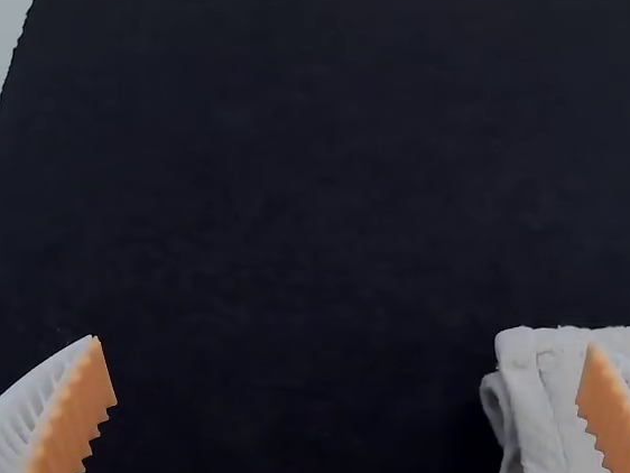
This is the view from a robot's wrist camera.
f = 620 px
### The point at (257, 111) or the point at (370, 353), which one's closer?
Should be the point at (370, 353).

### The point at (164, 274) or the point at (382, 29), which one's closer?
Should be the point at (164, 274).

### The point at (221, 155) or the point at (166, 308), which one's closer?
Should be the point at (166, 308).

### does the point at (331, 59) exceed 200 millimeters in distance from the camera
Yes

